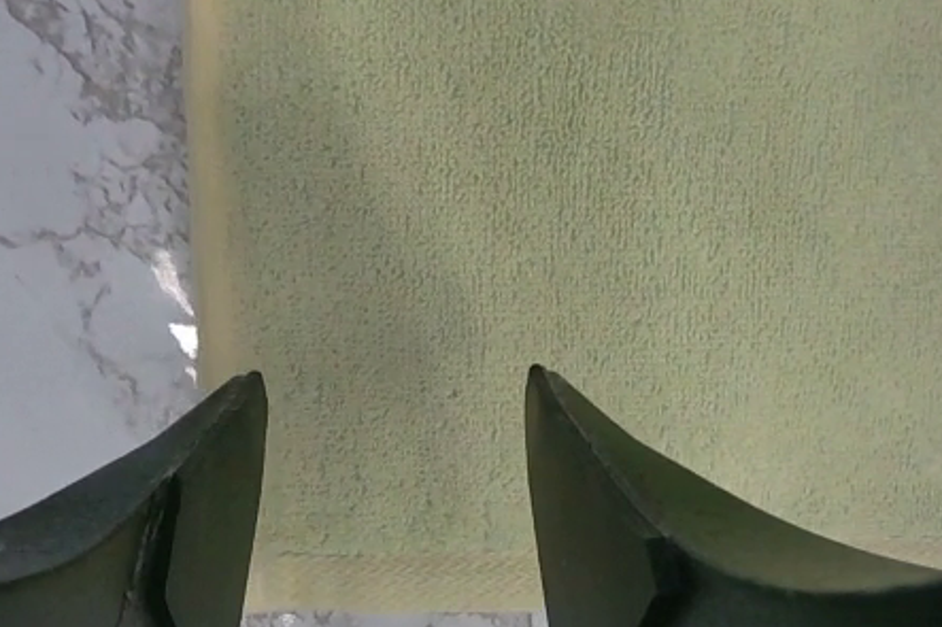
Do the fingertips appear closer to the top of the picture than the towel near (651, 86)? No
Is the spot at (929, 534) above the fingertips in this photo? No
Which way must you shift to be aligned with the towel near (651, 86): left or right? Right
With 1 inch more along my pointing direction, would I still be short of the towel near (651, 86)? Yes
